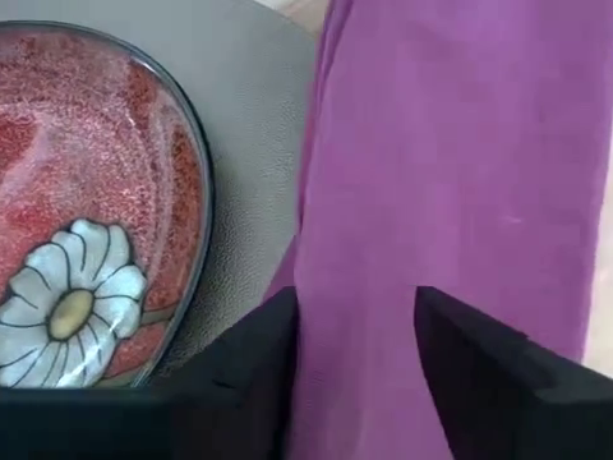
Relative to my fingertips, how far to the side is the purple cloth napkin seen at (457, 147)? right: 4.8 cm
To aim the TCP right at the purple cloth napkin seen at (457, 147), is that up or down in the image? up
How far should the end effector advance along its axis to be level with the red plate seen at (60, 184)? 8.0 cm
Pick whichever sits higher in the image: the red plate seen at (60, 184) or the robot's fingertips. the red plate seen at (60, 184)
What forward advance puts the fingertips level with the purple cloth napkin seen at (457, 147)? 7.6 cm
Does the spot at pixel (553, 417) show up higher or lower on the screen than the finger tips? lower
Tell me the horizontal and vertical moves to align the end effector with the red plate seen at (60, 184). left: 12.3 cm; up: 1.2 cm
